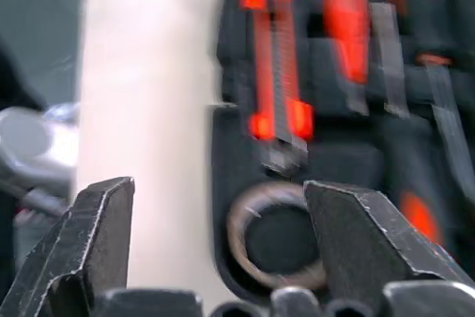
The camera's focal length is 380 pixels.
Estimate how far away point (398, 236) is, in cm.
6.8
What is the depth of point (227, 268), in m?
0.175
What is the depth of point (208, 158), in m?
0.216
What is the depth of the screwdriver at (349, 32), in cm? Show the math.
True size ≈ 2.1 cm
Opposite edges: (328, 34), (367, 32)
Size in pixels = √((367 − 328)² + (34 − 32)²) = 39 px
Depth = focal length × true size ÷ size in pixels = 380 × 2.1 ÷ 39 = 20.5 cm
